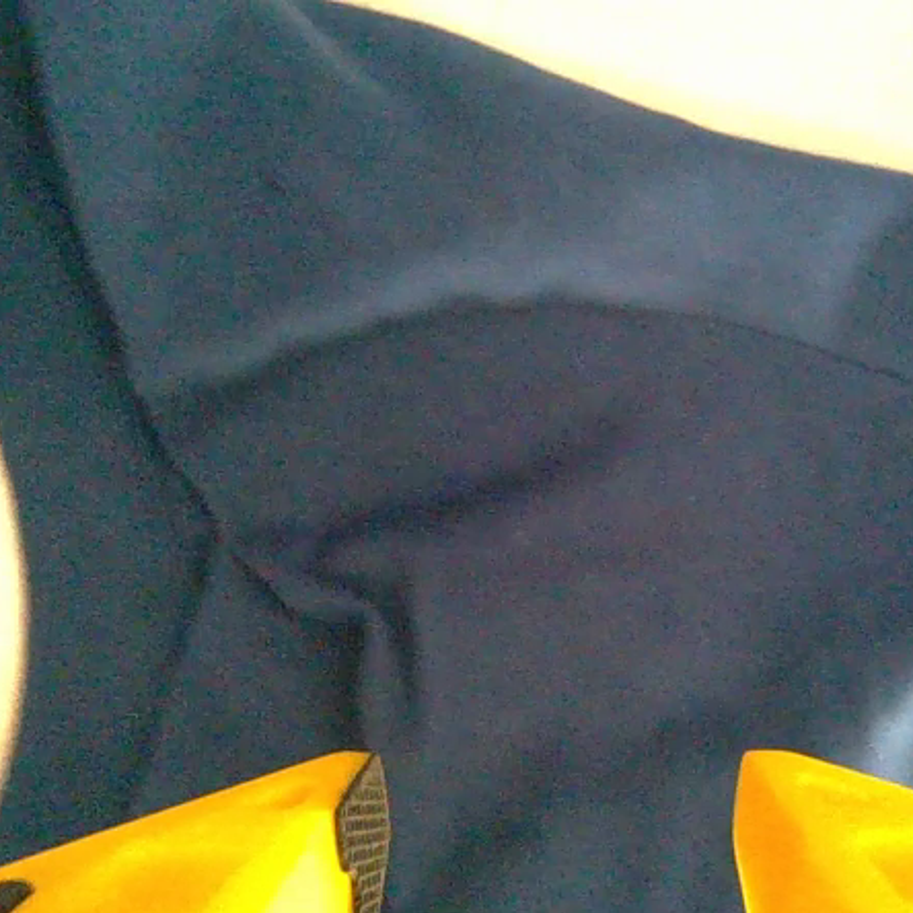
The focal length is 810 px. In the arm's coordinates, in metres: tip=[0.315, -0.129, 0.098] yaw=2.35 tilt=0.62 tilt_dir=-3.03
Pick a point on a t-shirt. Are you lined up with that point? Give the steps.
T-shirt: at (529, 436)
Where the gripper would land if it went straight down: (404, 673)
Gap right in the picture: about 0.027 m
Gap up in the picture: about 0.048 m
Picture right, in the arm's axes = (cos(yaw), sin(yaw)) = (cos(2.35), sin(2.35)) = (-0.703, 0.711)
Picture up, in the arm's axes = (-sin(yaw), cos(yaw)) = (-0.711, -0.703)
Move = gap right * picture right + gap up * picture up = 0.027 * (-0.703, 0.711) + 0.048 * (-0.711, -0.703) = (-0.053, -0.015) m
Goal = tip + move = (0.315, -0.129) + (-0.053, -0.015) = (0.262, -0.144) m
Length of the move = sqrt((-0.053)^2 + (-0.015)^2) = 0.055 m
Lined up (within 0.02 m)? 0.055 >= 0.02, so no
